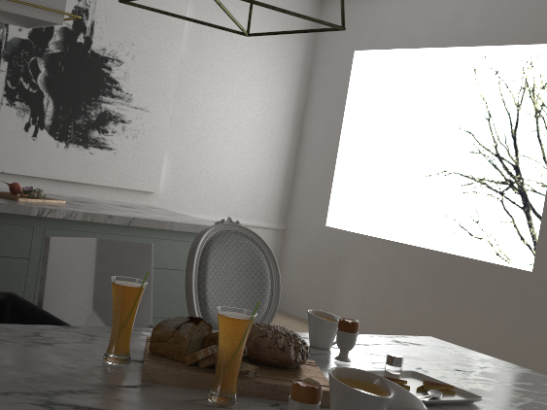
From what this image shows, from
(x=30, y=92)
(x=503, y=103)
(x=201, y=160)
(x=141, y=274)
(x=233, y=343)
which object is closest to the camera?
(x=233, y=343)

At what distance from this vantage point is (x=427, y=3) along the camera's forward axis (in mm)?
5638

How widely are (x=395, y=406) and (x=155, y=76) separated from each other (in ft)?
14.9

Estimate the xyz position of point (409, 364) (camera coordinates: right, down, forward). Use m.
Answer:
(0.33, 0.39, 2.14)

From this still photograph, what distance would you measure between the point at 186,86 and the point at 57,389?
4610mm

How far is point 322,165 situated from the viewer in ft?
20.6

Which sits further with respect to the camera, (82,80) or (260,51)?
(260,51)

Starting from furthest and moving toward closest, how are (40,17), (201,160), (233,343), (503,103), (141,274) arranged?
(201,160) > (503,103) > (40,17) > (141,274) > (233,343)

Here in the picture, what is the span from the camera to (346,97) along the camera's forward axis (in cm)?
616

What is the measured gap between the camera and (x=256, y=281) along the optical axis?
276cm

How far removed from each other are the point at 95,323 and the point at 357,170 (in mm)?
4141

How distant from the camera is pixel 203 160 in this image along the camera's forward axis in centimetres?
604

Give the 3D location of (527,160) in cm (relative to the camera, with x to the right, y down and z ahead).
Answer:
(156, -27, 541)

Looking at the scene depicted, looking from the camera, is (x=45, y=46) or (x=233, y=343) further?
(x=45, y=46)

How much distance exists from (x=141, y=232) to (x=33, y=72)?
196cm

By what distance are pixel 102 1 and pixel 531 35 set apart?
2593mm

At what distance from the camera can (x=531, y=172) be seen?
5373 mm

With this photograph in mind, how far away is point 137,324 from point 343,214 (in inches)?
156

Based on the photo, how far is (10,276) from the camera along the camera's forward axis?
336 cm

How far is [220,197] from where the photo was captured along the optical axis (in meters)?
6.16

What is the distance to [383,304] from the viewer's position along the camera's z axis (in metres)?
5.66

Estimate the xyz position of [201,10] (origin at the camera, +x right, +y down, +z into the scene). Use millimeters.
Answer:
(-493, -1334, 5877)
